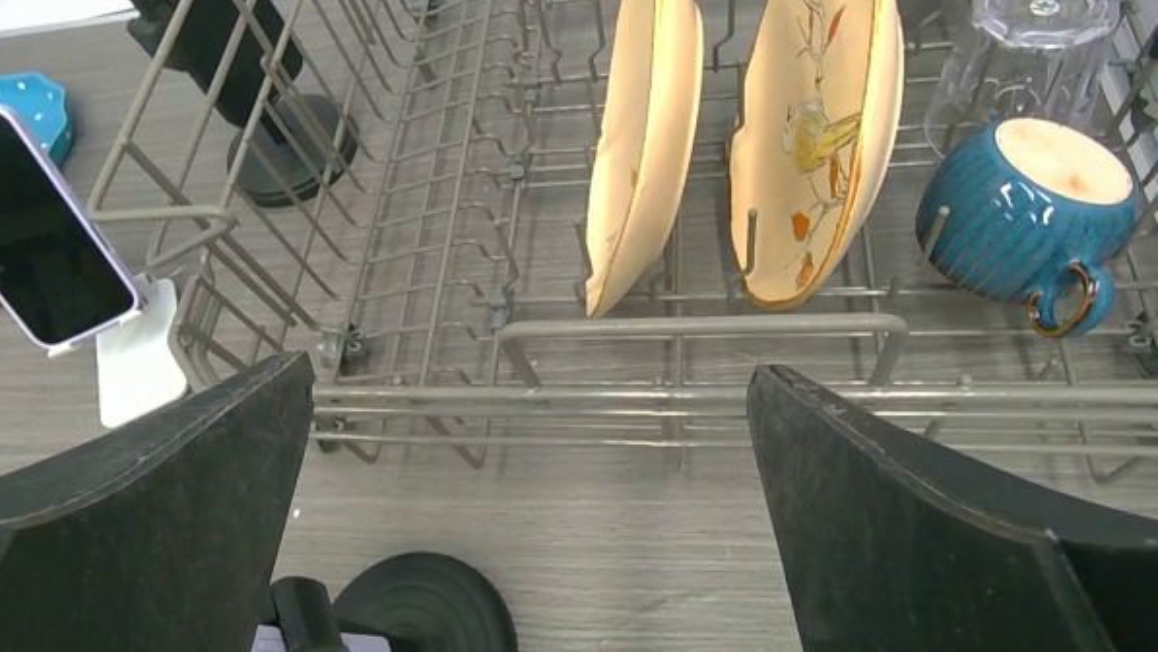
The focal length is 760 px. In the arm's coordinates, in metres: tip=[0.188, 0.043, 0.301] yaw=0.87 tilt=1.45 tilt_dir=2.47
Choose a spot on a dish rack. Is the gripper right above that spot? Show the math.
Dish rack: pixel (431, 272)
Spot straight below the gripper: (664, 624)
Offset right in the picture ≈ -0.145 m
Offset up in the picture ≈ 0.234 m
Picture right, in the arm's axes = (cos(yaw), sin(yaw)) = (cos(0.87), sin(0.87)) = (0.645, 0.764)
Picture up, in the arm's axes = (-sin(yaw), cos(yaw)) = (-0.764, 0.645)
Move = offset right × picture right + offset up × picture up = -0.145 × (0.645, 0.764) + 0.234 × (-0.764, 0.645) = (-0.272, 0.040) m
Goal = tip + move = (0.188, 0.043) + (-0.272, 0.040) = (-0.084, 0.083) m
Length of the move = √((-0.272)² + 0.040²) = 0.275 m
Lined up (within 0.02 m)? 0.275 ≥ 0.02, so no
